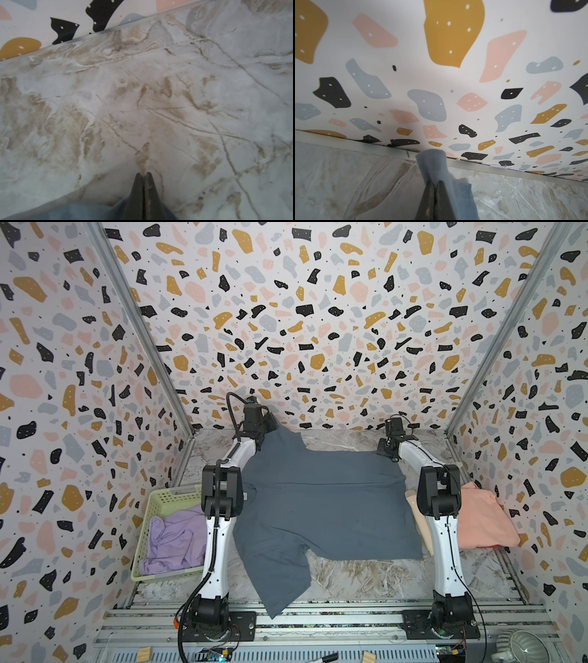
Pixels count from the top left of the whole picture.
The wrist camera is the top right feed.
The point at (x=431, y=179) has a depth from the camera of 90 millimetres.
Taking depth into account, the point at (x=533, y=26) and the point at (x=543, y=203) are 369 millimetres apart.
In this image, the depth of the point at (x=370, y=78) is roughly 114 millimetres.
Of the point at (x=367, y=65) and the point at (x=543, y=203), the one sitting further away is the point at (x=543, y=203).
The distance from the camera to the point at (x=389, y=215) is 157 millimetres.
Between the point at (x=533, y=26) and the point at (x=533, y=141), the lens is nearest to the point at (x=533, y=26).
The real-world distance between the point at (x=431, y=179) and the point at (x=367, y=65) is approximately 98 millimetres.
